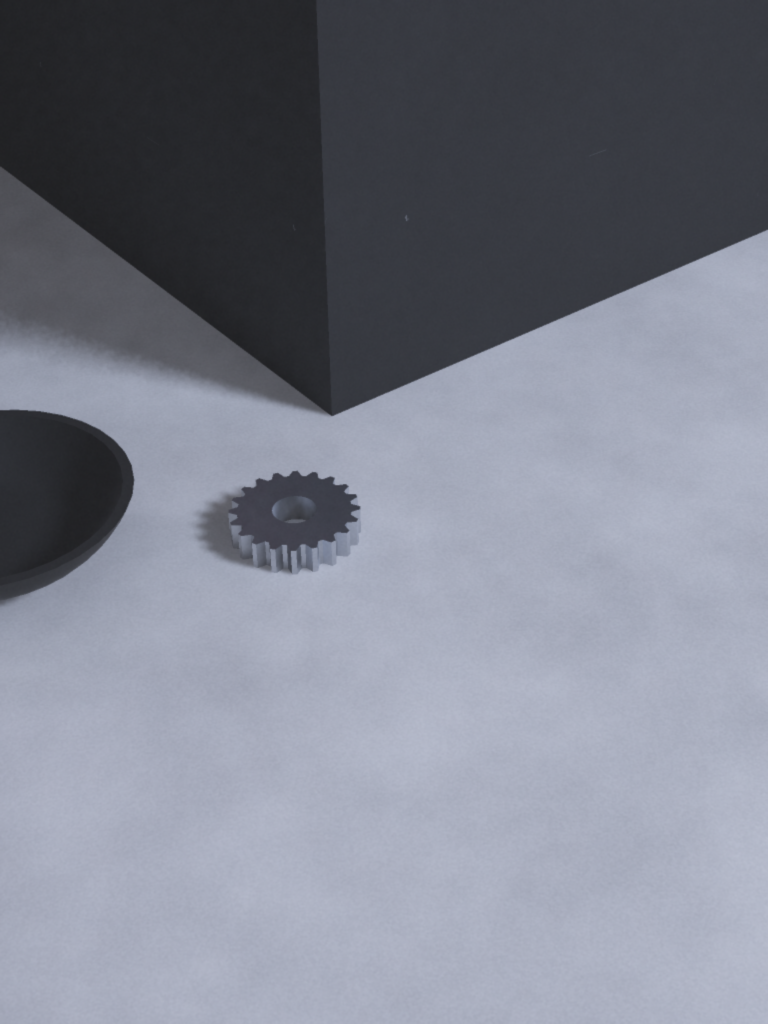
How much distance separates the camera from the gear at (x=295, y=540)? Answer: 17 inches.
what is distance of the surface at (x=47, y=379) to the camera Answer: 20 inches.
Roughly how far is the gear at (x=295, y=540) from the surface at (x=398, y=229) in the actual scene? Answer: 4 inches.
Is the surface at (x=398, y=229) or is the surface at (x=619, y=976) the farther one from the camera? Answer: The surface at (x=398, y=229).
